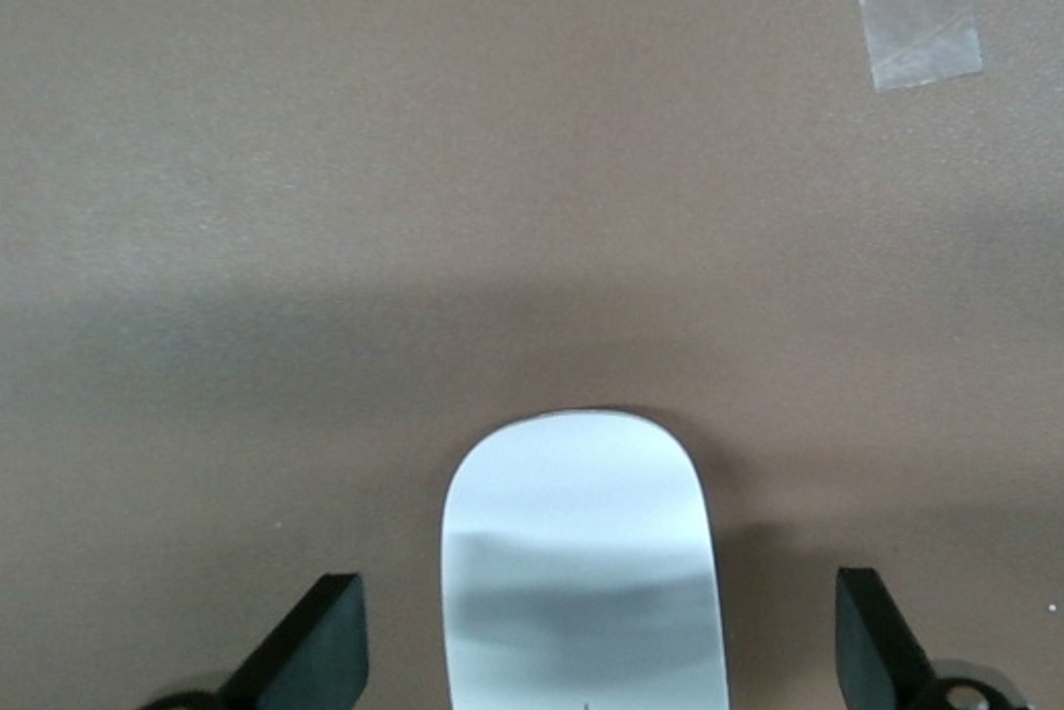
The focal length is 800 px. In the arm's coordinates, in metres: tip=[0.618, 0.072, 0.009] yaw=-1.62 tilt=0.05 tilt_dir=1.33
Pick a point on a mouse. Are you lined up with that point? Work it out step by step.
Mouse: pixel (585, 595)
Where the gripper would land: (608, 572)
Offset right in the image: about -0.006 m
Offset up in the image: about -0.005 m
Image right, in the arm's axes = (cos(yaw), sin(yaw)) = (cos(-1.62), sin(-1.62)) = (-0.049, -0.999)
Image up, in the arm's axes = (-sin(yaw), cos(yaw)) = (0.999, -0.049)
Move = offset right * image right + offset up * image up = -0.006 * (-0.049, -0.999) + (-0.005) * (0.999, -0.049) = (-0.005, 0.006) m
Goal = tip + move = (0.618, 0.072) + (-0.005, 0.006) = (0.613, 0.078) m
Length of the move = sqrt((-0.005)^2 + 0.006^2) = 0.008 m
Lined up (within 0.02 m)? 0.008 < 0.02, so yes
